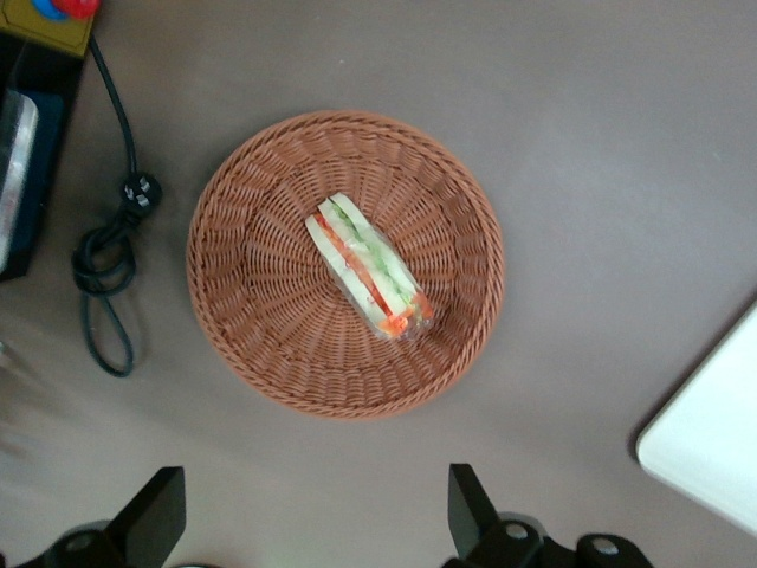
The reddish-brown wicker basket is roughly 290 mm across.
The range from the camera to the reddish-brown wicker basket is 465 mm.
